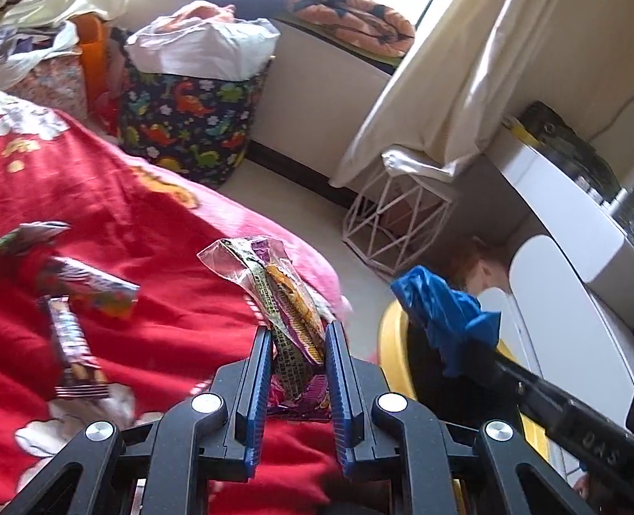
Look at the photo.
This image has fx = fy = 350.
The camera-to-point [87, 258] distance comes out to twenty-four centimetres.
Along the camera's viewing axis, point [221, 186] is one hundred thirty-three centimetres out.
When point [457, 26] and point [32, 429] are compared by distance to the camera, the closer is point [32, 429].
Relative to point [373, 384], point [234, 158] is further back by one hundred eighteen centimetres.
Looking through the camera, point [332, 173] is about one hundred fifty-six centimetres away.
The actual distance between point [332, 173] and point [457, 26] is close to eighty-five centimetres.
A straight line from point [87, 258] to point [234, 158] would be one hundred eleven centimetres long.
